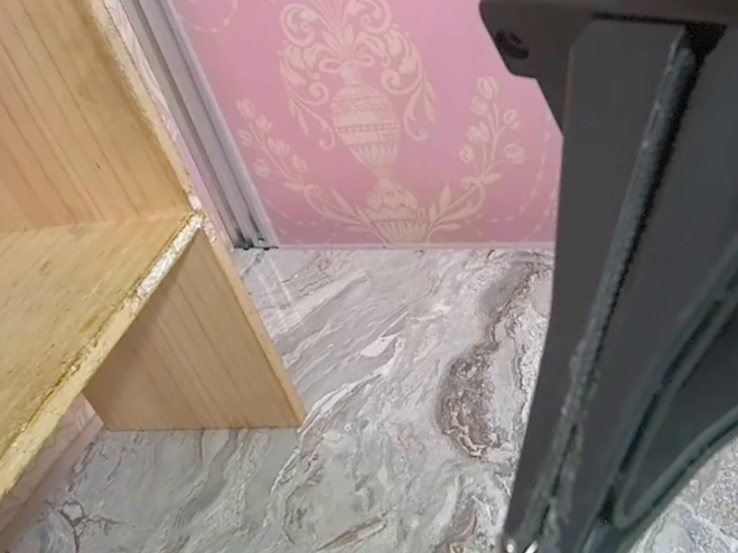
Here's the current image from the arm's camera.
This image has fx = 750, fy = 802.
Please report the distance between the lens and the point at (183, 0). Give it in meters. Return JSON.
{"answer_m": 0.832}
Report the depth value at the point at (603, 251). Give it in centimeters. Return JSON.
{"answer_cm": 10.8}
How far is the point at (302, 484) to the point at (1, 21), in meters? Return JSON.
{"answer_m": 0.372}
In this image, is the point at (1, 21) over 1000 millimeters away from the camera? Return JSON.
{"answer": false}
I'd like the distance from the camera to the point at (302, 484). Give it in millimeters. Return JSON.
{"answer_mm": 633}
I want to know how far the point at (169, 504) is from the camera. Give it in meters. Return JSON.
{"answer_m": 0.666}
